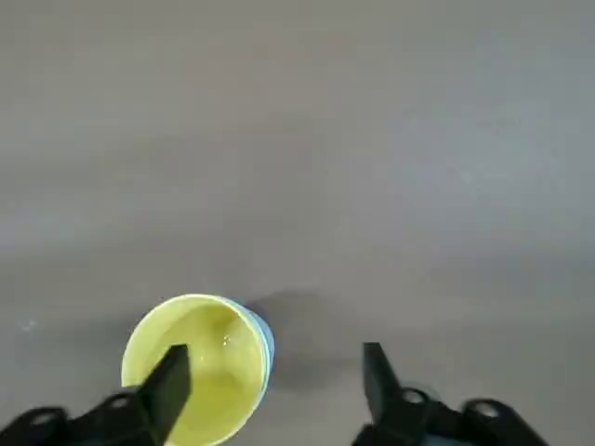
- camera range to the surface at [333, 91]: 11 inches
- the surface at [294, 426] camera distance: 11 inches
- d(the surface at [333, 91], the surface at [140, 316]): 9 inches
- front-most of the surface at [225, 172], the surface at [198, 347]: The surface at [198, 347]
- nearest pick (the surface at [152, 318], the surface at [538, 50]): The surface at [152, 318]
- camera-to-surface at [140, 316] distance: 11 inches
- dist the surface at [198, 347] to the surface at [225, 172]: 5 inches
